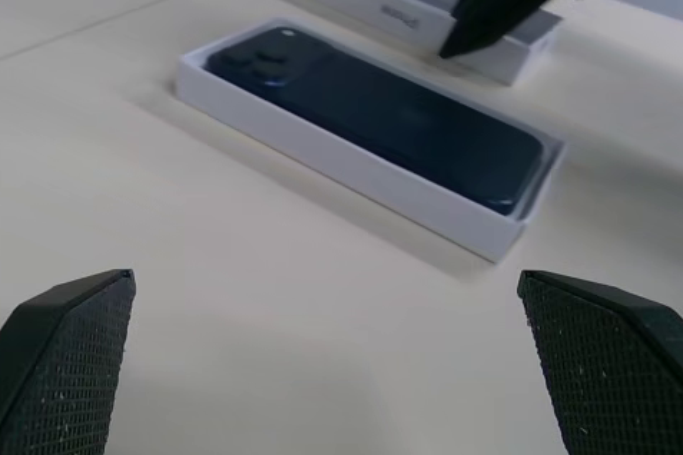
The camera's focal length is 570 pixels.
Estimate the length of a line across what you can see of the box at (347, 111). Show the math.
Physical span ≈ 17.0 cm
Edges: (212, 44), (537, 206)
Apparent span = √((537 − 212)² + (206 − 44)²) = 363 px
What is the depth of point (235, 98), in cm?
25.4
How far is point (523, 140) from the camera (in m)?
0.263
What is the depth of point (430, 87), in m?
0.294
